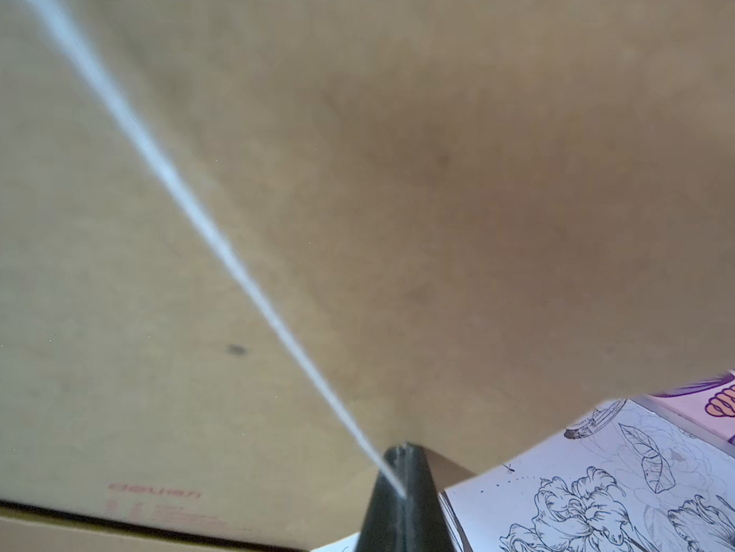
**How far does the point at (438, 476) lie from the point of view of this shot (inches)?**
4.3 in.

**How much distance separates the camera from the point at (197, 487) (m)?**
0.127 m, roughly.

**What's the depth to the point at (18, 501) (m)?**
0.134 m.

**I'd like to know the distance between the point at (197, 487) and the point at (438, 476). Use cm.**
approx 8.0 cm

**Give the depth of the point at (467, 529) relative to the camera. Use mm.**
The depth is 313 mm.

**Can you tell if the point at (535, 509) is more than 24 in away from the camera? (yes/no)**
no

